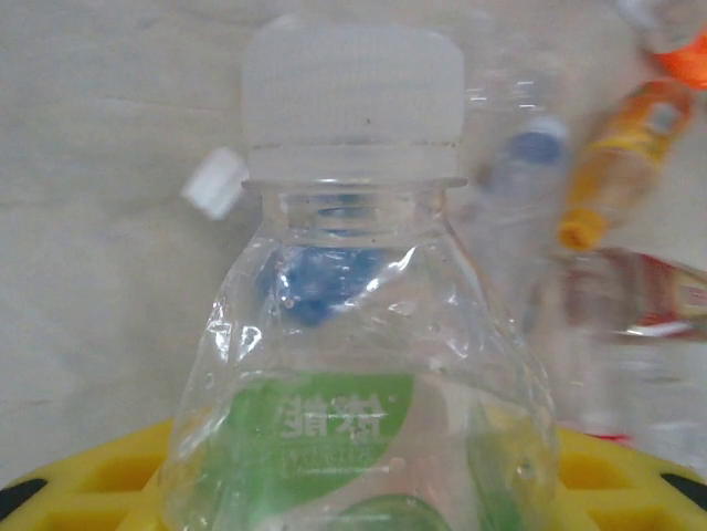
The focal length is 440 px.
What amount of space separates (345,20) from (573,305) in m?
0.28

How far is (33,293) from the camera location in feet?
0.64

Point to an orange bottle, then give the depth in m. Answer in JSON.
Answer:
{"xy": [623, 156], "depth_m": 0.335}

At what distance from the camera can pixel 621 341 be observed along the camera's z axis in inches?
14.84

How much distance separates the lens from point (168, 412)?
210 mm

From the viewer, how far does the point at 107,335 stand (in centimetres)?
20.4

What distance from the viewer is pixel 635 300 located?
297mm

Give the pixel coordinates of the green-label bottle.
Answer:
[341,365]

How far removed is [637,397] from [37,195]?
0.46 metres

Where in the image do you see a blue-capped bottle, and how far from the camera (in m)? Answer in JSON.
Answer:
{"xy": [530, 149], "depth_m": 0.313}

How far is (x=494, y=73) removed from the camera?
0.26 meters

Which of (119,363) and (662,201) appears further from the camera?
(662,201)

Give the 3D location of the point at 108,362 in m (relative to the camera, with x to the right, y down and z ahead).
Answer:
(-0.112, 0.045, 0.202)

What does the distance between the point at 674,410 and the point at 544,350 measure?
17.6 centimetres

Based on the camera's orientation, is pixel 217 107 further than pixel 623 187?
No

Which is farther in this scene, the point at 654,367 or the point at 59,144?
the point at 654,367

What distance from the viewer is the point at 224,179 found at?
19.5cm

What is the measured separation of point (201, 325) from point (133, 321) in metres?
0.03

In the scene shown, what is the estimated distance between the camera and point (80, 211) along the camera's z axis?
20.8 cm

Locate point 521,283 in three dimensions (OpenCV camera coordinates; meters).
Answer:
(0.134, 0.013, 0.332)
